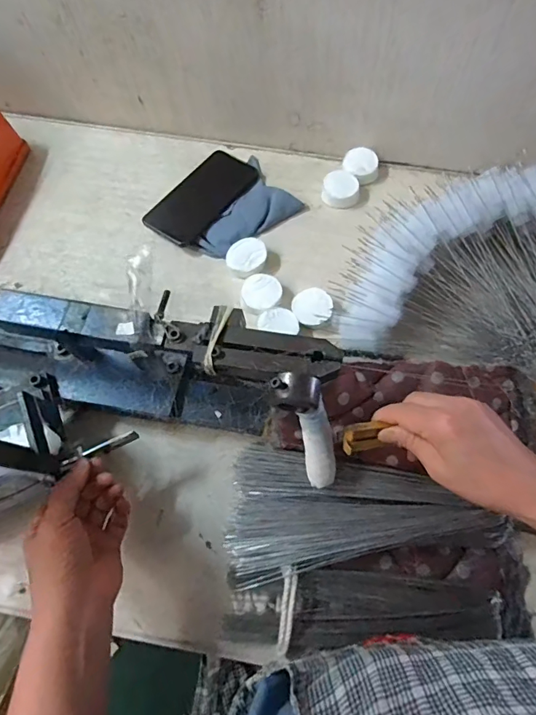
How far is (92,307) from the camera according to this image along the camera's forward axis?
37.1 centimetres

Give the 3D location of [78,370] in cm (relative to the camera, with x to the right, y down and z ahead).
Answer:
(-19.3, 1.0, 46.8)

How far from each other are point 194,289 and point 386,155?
0.338 meters

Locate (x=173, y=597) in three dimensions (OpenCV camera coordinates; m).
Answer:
(-0.088, 0.225, 0.447)

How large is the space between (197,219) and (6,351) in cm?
26.8

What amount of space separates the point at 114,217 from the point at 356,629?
551mm

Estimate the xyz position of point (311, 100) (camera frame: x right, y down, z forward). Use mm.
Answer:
(57, -336, 537)

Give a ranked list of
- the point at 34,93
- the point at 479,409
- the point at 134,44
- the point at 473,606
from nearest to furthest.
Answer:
the point at 479,409 → the point at 473,606 → the point at 134,44 → the point at 34,93

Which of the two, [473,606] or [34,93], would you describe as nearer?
[473,606]

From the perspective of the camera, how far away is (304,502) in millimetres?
435

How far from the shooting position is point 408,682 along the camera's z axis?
10.13 inches

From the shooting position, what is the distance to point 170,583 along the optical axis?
45.1 centimetres

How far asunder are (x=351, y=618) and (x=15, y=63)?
78.8cm

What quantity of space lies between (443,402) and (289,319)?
0.740ft

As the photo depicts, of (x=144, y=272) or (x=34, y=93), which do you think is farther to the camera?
(x=34, y=93)

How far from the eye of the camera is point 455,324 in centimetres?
49.7

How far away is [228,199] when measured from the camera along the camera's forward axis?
1.915ft

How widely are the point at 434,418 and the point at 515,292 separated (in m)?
0.273

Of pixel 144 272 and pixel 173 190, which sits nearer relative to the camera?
pixel 144 272

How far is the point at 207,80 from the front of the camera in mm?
544

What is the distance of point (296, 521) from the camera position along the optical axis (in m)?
0.431

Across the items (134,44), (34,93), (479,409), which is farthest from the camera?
(34,93)

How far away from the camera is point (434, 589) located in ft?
1.389
